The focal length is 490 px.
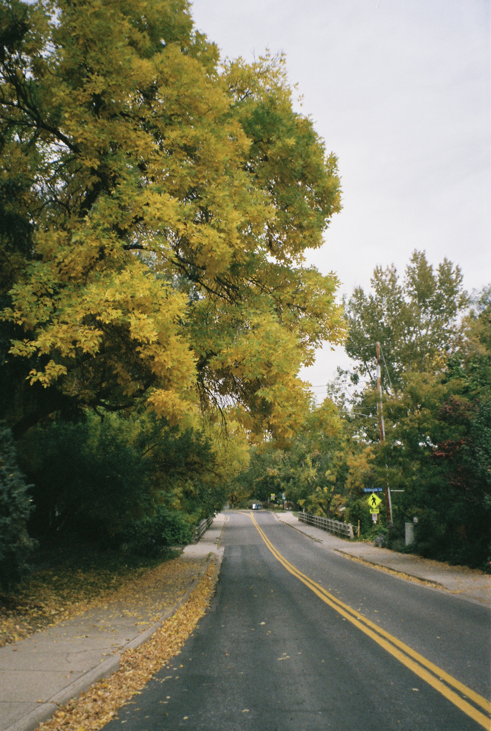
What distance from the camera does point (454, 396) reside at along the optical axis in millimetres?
15984

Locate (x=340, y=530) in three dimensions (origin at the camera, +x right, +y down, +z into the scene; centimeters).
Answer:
(608, 1054, 3164)

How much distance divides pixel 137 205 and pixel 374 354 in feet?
109

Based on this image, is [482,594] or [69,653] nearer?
[69,653]

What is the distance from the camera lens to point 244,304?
10148mm

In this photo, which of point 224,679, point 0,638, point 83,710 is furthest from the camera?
point 0,638

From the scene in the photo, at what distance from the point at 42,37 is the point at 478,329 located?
24340 mm

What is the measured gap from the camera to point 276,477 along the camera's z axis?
219ft

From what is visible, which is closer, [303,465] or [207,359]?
[207,359]

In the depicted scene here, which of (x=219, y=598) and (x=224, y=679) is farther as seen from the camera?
(x=219, y=598)

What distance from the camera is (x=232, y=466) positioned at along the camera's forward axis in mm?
23938

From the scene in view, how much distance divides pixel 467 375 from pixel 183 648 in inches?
589

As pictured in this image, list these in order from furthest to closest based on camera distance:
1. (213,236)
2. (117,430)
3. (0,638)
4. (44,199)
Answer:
(117,430) → (44,199) → (213,236) → (0,638)

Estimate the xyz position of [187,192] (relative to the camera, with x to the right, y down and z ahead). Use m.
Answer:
(-1.16, -3.48, 9.94)

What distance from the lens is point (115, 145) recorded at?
9719mm

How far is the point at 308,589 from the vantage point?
1214 centimetres

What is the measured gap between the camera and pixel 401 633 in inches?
289

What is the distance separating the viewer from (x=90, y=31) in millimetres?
8594

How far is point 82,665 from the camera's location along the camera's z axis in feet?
18.6

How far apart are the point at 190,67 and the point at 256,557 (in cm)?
1864

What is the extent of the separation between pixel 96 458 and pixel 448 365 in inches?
516

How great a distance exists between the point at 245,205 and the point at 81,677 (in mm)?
7830

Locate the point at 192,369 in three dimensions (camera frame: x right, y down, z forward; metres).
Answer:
(-0.86, 0.06, 8.05)
